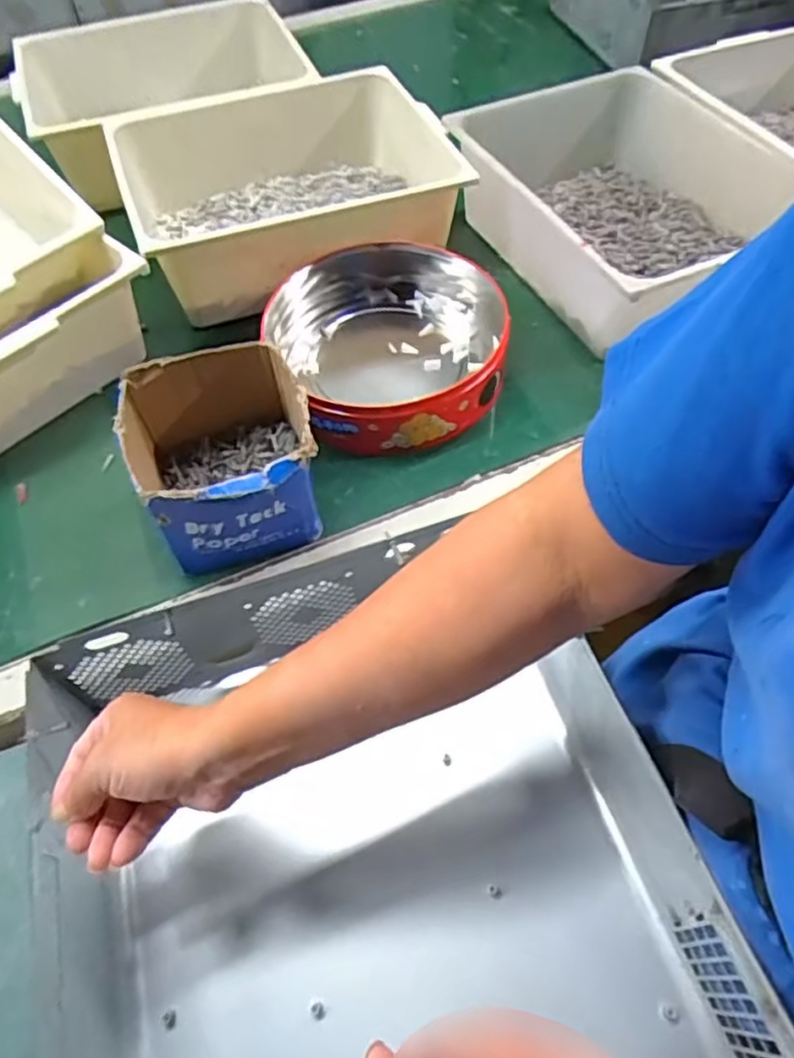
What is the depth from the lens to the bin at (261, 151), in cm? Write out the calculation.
Edge pixels: (136, 242), (466, 160)
True size across the line of sight ~ 40.7 cm
Apparent size = sqrt((466 - 136)**2 + (242 - 160)**2) = 340 px
Focal length ~ 670 px
Distance = focal length * true size / apparent size = 670 * 40.7 / 340 = 80.2 cm
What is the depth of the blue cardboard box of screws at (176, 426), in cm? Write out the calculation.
Edge pixels: (194, 352), (249, 564)
True size across the line of sight ~ 18.5 cm
Apparent size = sqrt((249 - 194)**2 + (564 - 352)**2) = 219 px
Distance = focal length * true size / apparent size = 670 * 18.5 / 219 = 56.6 cm
